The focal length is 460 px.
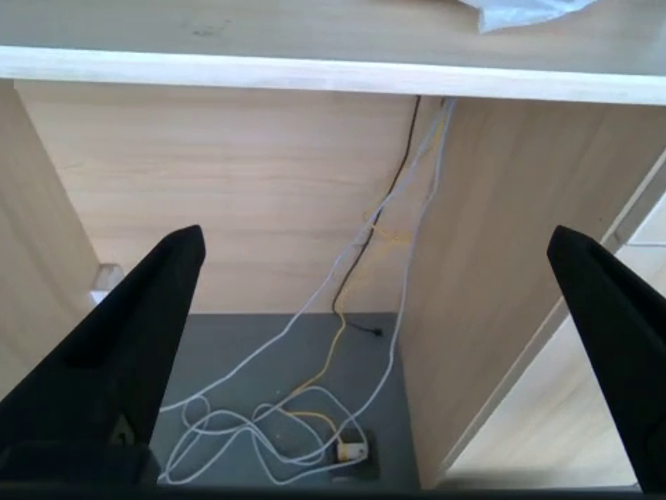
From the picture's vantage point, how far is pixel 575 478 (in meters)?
0.851

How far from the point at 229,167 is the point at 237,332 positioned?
19.92 inches

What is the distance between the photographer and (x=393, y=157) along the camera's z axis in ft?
3.052

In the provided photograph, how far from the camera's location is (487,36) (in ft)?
0.831

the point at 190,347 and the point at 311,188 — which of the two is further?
the point at 190,347

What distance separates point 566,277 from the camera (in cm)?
11.8

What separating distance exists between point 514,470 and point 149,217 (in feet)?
2.935

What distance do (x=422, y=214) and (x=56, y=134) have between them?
0.741 metres

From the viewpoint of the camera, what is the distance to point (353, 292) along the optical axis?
1241 mm

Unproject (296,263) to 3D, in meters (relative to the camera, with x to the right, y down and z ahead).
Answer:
(-0.088, 0.034, 1.157)

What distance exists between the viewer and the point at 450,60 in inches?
9.10

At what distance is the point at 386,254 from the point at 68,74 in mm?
948

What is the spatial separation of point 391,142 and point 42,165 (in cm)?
66.4

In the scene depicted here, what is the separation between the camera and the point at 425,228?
3.294ft

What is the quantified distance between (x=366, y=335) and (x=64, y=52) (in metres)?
1.116

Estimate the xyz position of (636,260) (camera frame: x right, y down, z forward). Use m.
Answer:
(0.245, 0.009, 0.367)

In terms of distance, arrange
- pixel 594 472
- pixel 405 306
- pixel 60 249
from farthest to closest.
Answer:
pixel 405 306, pixel 60 249, pixel 594 472

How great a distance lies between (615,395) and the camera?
10.1 cm

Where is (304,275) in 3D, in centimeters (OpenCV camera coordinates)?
(-6.9, 6.7, 118.8)

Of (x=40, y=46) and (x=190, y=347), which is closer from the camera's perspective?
(x=40, y=46)

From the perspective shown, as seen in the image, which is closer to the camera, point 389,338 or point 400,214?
point 400,214

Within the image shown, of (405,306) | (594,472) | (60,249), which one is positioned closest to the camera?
(594,472)

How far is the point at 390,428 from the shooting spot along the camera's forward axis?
1113mm
